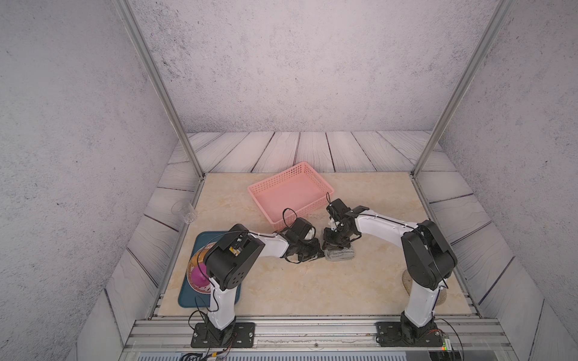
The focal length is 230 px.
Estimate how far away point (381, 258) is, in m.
0.926
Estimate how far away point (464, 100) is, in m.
0.913
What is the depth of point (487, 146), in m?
0.803
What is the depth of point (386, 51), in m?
0.828
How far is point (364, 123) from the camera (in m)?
1.048
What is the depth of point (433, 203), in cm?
112.2
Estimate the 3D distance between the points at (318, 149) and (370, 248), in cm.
53.6
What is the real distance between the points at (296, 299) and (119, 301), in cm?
56.3
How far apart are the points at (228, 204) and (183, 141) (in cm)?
36.9
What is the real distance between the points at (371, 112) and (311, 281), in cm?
75.7
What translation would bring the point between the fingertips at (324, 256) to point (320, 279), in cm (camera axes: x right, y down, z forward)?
-1.9, 7.2, -5.2
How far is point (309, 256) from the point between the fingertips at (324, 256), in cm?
10.2
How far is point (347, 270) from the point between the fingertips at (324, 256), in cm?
10.5
